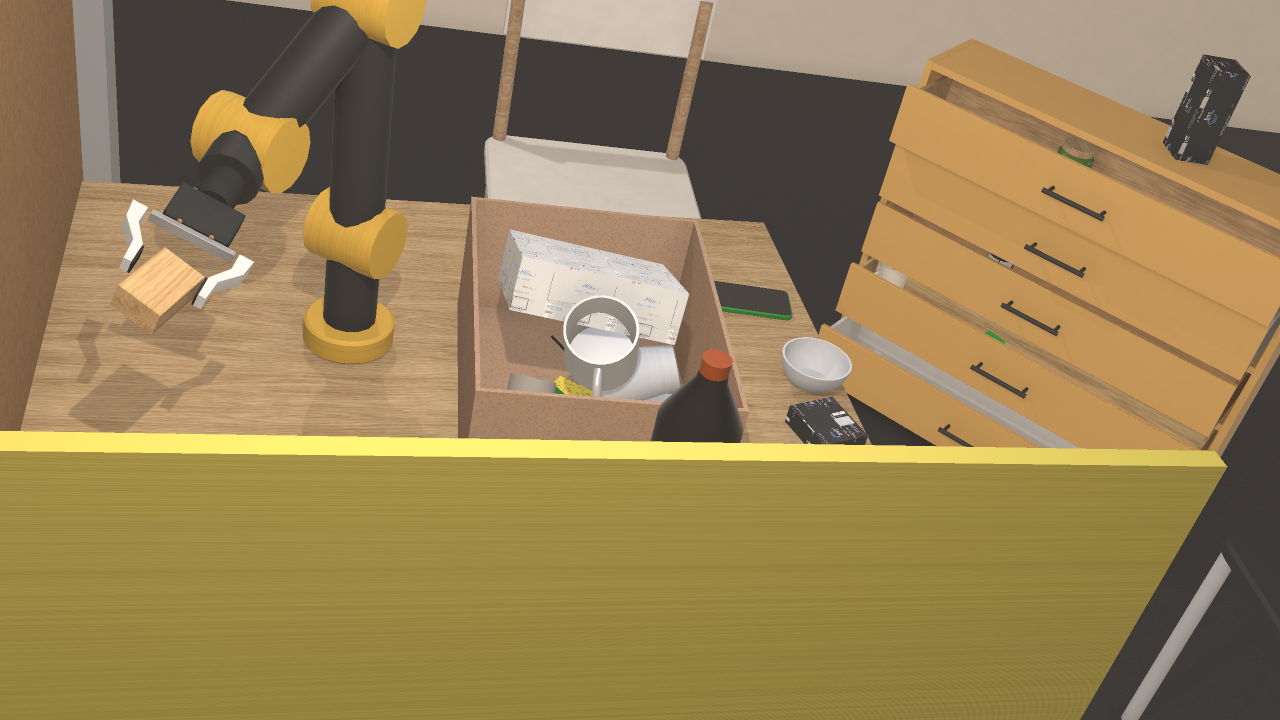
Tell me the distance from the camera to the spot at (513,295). Approx. 1.58 meters
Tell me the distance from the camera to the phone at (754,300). Approx. 1.98 meters
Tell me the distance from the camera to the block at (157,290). Approx. 1.29 meters
